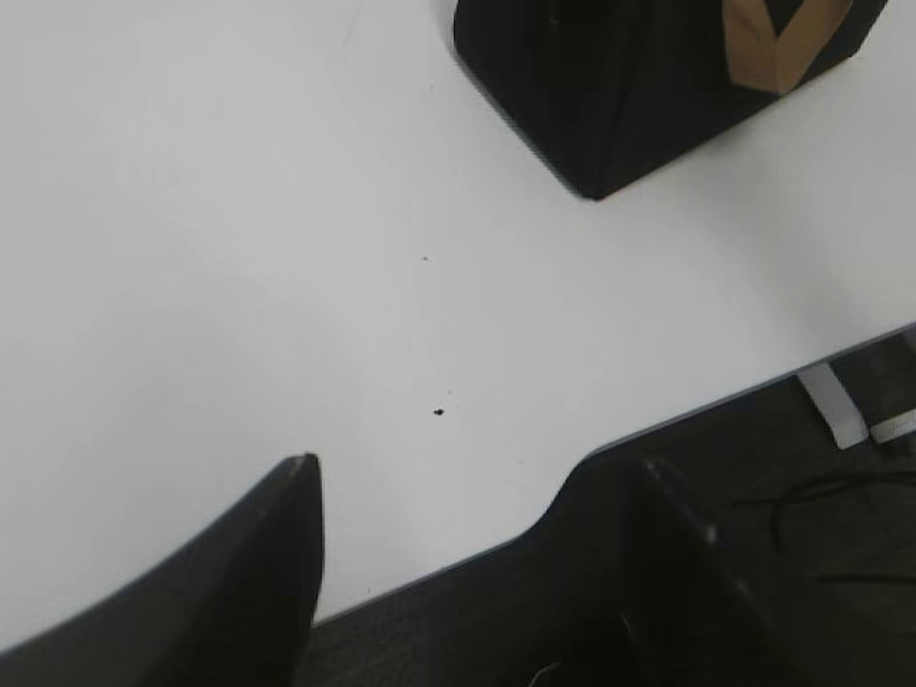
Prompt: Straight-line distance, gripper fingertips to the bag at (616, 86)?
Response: 29.4cm

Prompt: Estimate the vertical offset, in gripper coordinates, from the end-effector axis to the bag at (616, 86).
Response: 5.4cm up

